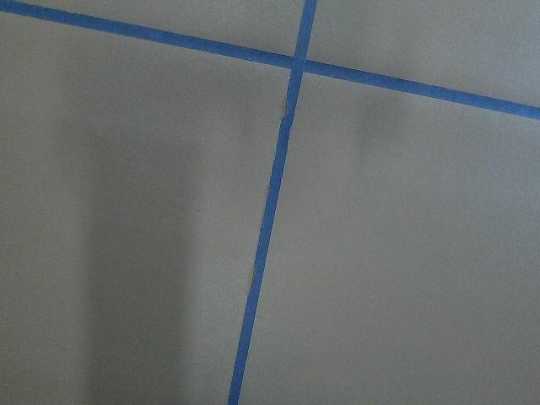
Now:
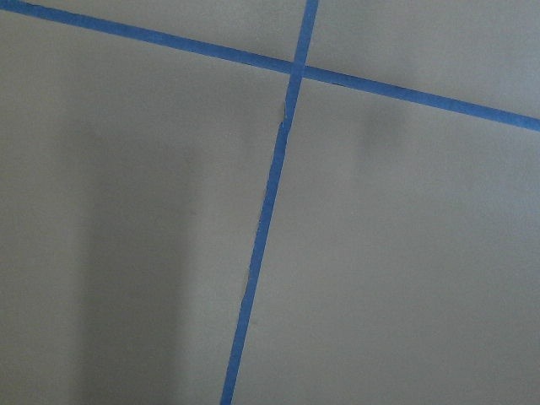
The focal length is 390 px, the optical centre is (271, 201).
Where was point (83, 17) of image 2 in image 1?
[82, 16]
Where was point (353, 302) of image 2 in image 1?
[359, 296]
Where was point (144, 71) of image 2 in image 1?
[144, 69]
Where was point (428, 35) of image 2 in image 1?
[429, 26]
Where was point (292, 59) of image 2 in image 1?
[292, 54]
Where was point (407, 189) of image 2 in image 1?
[411, 182]
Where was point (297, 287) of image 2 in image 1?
[302, 282]
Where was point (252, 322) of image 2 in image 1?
[258, 317]
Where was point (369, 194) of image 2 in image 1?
[373, 188]
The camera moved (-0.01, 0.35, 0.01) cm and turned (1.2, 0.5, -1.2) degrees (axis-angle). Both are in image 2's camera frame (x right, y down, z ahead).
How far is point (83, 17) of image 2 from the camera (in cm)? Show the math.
In image 1: (82, 16)
Lens distortion: small
With the camera's turn undone = (82, 16) rotated by (-1.2, -0.5, 1.2) degrees = (83, 21)
Shift in y = 21 - 17 = 4 px, too small to triangulate
Depth ≈ 31.6 cm
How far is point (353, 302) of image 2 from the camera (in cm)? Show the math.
In image 1: (359, 296)
Lens distortion: small
With the camera's turn undone = (359, 296) rotated by (-1.2, -0.5, 1.2) degrees = (354, 306)
Shift in y = 306 - 302 = 4 px, too small to triangulate
Depth ≈ 35.4 cm
